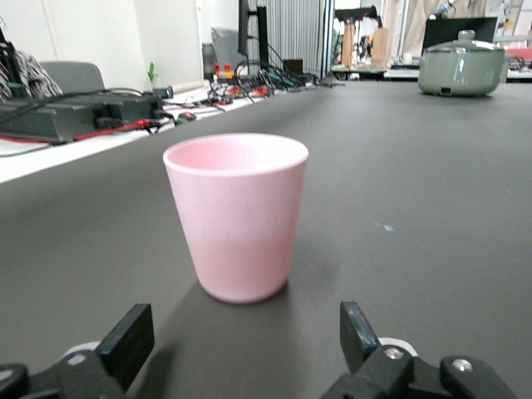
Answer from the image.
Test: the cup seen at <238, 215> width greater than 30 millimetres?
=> yes
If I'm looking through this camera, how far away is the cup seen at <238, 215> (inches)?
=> approx. 6.0 inches
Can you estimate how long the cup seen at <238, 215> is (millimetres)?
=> approx. 103 millimetres
